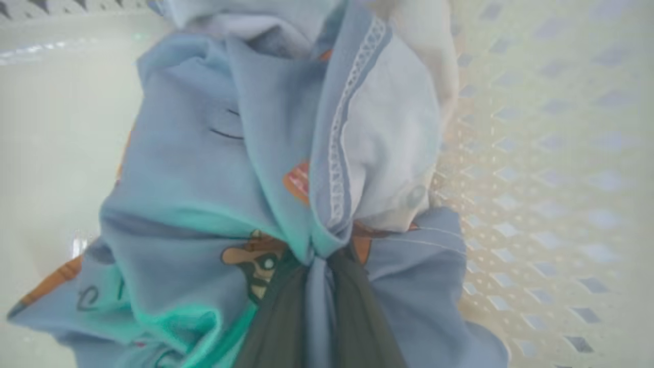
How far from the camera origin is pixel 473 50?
0.161m
